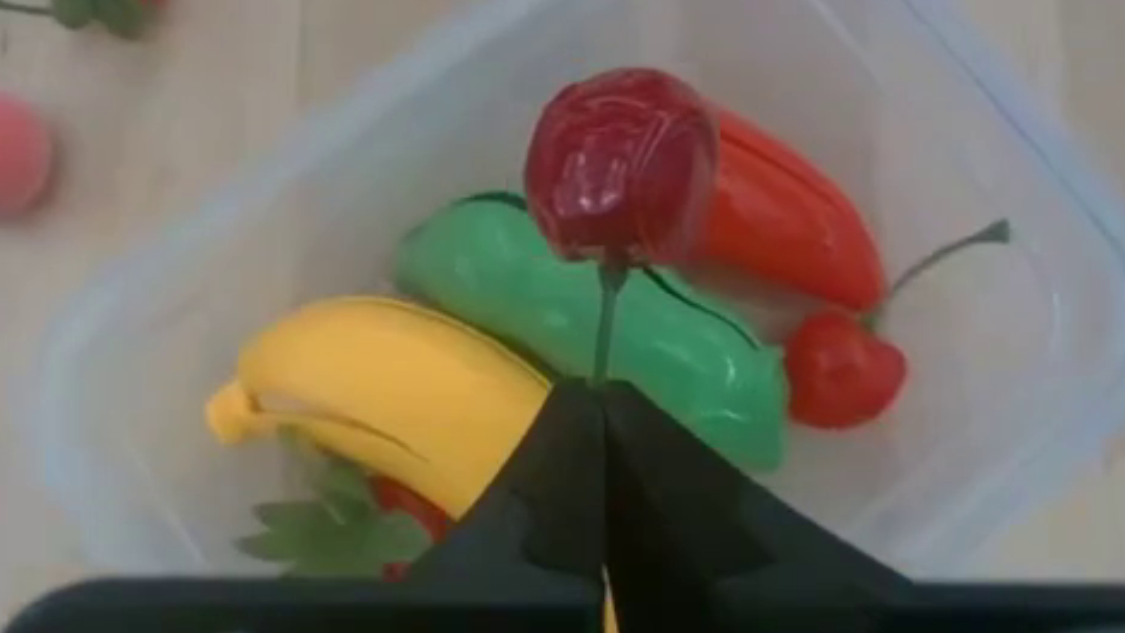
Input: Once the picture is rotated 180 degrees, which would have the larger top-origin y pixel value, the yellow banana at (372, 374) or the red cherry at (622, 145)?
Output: the red cherry
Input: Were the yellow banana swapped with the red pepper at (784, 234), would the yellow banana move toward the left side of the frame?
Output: no
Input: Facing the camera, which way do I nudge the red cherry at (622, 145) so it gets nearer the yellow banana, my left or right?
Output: right
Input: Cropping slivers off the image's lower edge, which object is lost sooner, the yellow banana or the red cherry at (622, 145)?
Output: the yellow banana
